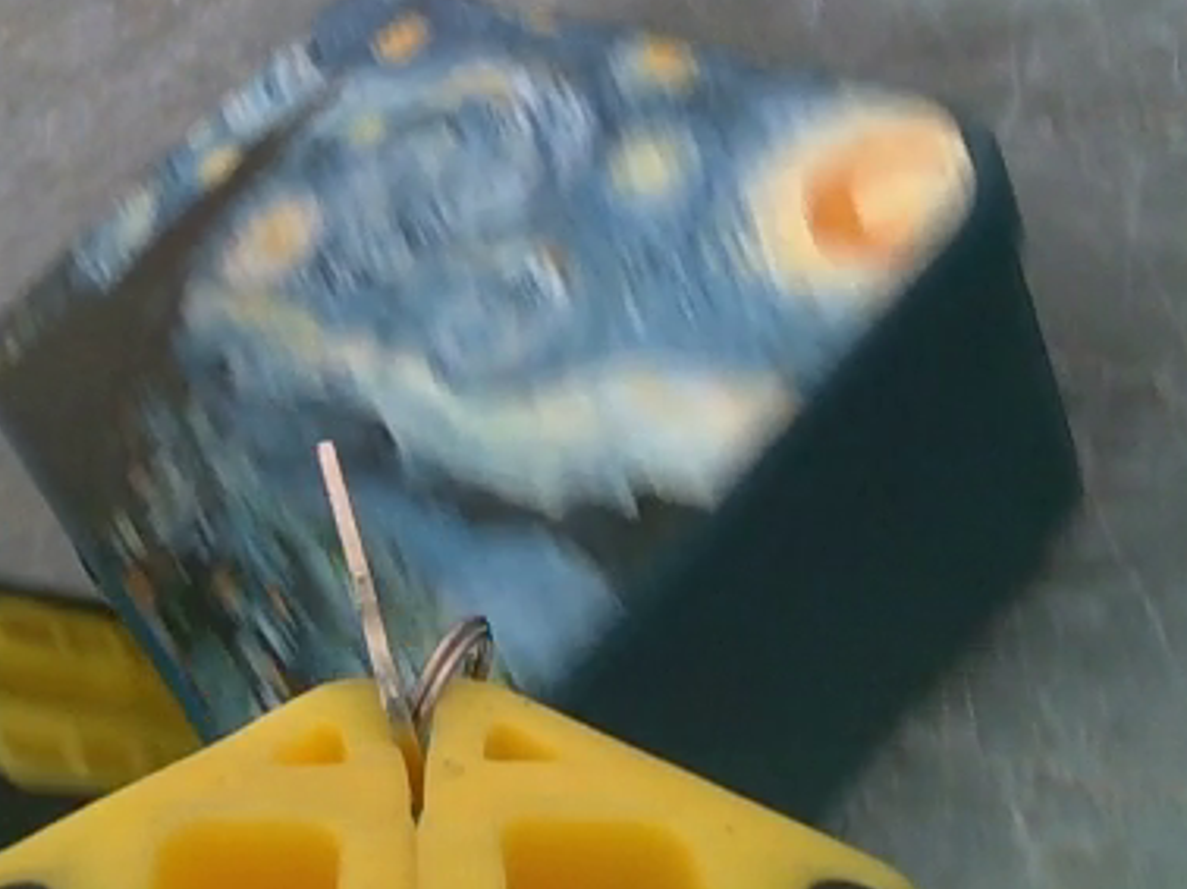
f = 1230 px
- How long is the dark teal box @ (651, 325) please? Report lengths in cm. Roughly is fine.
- 21 centimetres end to end.
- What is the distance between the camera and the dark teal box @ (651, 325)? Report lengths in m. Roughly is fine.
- About 0.17 metres.
